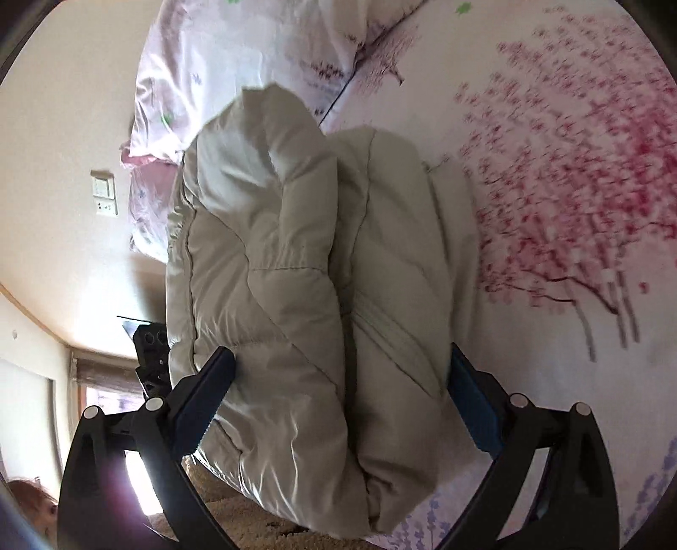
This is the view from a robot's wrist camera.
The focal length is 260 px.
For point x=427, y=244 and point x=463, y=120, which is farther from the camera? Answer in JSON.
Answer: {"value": "point x=463, y=120"}
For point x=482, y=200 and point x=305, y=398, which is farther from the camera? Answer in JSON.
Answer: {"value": "point x=482, y=200"}
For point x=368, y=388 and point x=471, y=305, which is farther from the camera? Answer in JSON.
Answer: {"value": "point x=471, y=305"}
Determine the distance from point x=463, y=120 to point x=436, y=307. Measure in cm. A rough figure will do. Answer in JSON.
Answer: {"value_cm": 12}
